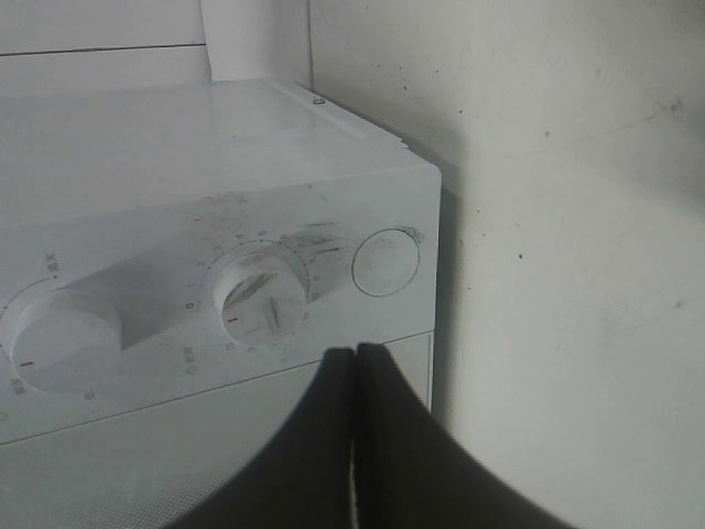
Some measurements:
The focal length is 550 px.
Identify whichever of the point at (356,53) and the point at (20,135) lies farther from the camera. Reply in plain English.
That would be the point at (356,53).
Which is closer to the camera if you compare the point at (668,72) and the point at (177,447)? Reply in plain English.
The point at (668,72), I think.
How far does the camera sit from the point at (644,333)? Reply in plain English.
Close to 18.4 centimetres.
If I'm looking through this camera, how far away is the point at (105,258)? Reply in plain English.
It's 21.4 centimetres away.
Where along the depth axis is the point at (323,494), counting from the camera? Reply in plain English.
Roughly 6.6 centimetres from the viewpoint.
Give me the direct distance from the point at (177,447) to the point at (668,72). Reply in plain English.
About 24.7 centimetres.
